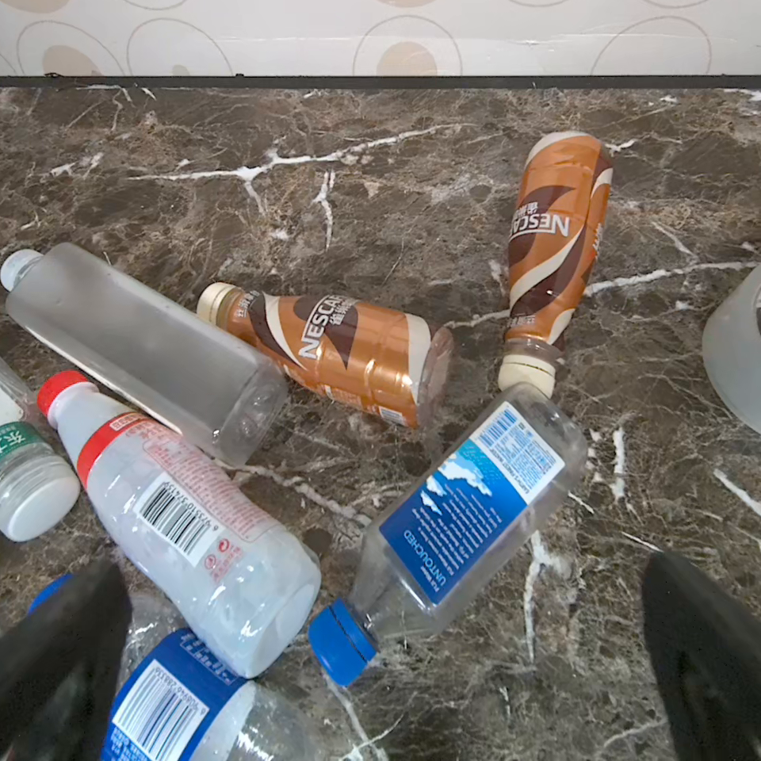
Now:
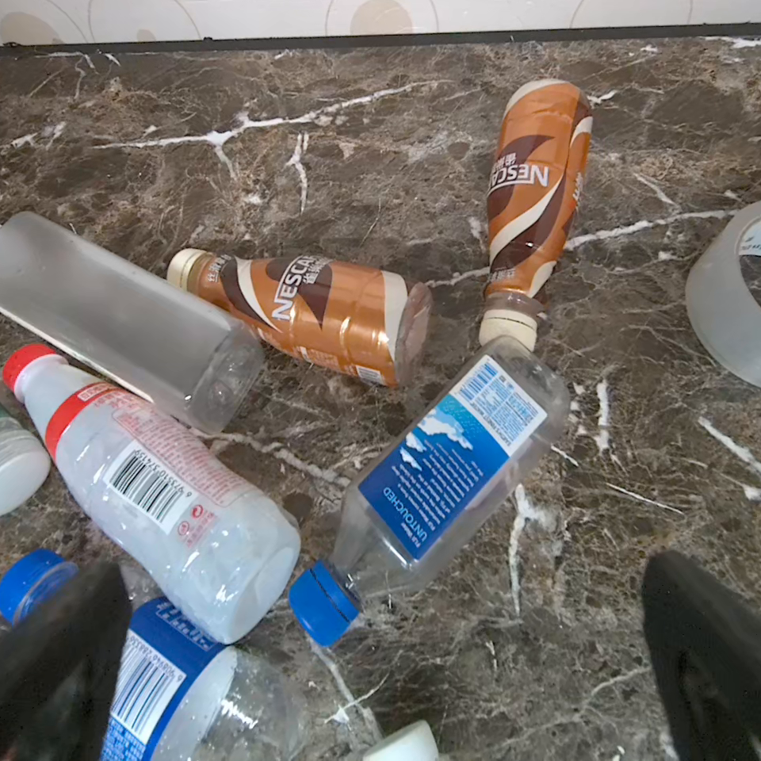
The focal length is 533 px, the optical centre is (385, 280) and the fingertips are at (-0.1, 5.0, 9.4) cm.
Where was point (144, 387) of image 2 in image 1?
[171, 417]
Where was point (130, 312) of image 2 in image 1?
[161, 344]
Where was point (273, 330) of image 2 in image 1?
[298, 367]
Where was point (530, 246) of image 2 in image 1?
[550, 294]
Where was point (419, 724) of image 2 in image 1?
out of view
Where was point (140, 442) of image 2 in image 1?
[169, 474]
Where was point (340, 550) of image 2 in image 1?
[359, 589]
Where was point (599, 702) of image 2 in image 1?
[611, 755]
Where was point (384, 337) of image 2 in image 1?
[408, 380]
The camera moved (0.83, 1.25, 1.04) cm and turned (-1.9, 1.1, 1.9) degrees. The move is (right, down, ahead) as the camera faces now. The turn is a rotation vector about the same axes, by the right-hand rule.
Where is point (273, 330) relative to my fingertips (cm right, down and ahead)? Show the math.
Match in image 1: (298, 367)
Lens distortion: small, but non-square pixels can throw off triangulation
Depth ~ 29.7 cm
Right of the camera ~ -6.3 cm
Down from the camera ~ 2.6 cm
From the fingertips = (right, down, depth) - fingertips = (-6.3, 2.6, 29.7) - (-0.1, 5.0, 9.4) = (-6.2, -2.4, 20.3) cm
Between the fingers? no
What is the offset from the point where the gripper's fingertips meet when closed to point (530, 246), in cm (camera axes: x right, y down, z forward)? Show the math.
Match in image 1: (550, 294)
Lens distortion: small, but non-square pixels can throw off triangulation
Depth ~ 31.3 cm
Right of the camera ~ 8.5 cm
Down from the camera ~ -1.8 cm
From the fingertips = (right, down, depth) - fingertips = (8.5, -1.8, 31.3) - (-0.1, 5.0, 9.4) = (8.6, -6.8, 21.9) cm
Between the fingers? no
